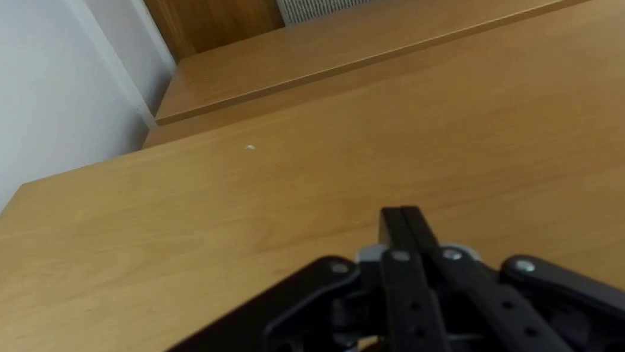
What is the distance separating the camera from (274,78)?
613 mm

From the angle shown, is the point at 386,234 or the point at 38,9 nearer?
the point at 386,234

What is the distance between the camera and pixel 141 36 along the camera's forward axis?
0.745 metres

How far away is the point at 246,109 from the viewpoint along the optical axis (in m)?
0.572

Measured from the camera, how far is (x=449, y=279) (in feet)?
0.374

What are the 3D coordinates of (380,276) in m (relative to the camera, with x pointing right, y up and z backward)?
(0.018, -0.027, -0.117)

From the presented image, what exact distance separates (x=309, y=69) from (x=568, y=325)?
53.3 centimetres

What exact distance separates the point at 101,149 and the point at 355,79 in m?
0.344

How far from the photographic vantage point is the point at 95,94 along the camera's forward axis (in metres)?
0.601

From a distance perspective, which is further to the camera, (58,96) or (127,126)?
(127,126)

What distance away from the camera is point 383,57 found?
0.576 m

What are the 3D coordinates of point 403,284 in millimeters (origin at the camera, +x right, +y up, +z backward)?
(22, -26, -105)

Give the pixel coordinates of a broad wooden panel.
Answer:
(217, 210)

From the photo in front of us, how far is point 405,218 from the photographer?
0.153 metres

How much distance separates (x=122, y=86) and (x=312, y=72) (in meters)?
0.295

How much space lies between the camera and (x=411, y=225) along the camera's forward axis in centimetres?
14.8

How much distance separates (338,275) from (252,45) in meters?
0.676

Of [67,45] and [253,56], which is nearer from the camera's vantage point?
[67,45]
